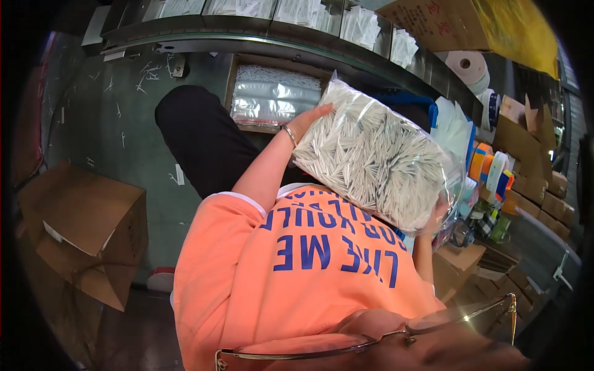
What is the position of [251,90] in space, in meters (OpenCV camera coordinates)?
(-0.178, -0.314, 0.591)

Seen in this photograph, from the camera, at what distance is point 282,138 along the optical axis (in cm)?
36.6

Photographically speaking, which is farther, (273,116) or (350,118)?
(273,116)

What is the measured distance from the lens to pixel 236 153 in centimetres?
31.4

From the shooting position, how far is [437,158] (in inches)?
11.98

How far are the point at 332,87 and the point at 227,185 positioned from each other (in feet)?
0.91

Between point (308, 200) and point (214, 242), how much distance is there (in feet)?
0.63

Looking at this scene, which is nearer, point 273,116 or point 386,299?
point 386,299

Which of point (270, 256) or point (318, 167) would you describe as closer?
point (270, 256)

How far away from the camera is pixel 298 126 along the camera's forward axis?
37.6cm

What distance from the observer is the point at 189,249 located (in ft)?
0.65

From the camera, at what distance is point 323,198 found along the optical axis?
353 mm

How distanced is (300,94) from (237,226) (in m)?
0.56

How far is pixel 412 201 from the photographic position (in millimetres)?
335

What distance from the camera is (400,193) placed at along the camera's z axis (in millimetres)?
337

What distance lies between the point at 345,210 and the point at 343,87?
240 millimetres

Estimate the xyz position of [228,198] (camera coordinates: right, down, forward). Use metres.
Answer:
(-0.119, 0.028, 0.290)

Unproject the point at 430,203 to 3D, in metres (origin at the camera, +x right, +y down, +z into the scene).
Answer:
(0.273, 0.048, 0.339)

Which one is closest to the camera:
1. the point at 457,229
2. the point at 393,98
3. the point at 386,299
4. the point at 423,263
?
the point at 386,299

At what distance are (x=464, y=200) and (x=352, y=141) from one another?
2.936ft

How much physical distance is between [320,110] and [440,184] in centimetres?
29.6

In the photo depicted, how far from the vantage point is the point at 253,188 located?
321 millimetres

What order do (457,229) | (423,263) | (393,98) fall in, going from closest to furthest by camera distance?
(423,263)
(393,98)
(457,229)
